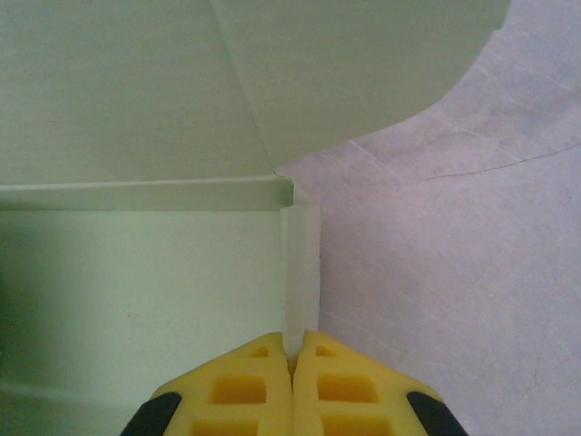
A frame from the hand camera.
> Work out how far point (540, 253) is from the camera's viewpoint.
4.6 inches
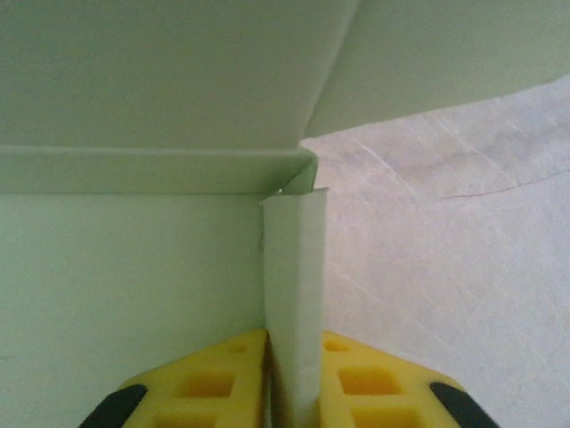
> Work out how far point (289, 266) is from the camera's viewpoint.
2.5 inches
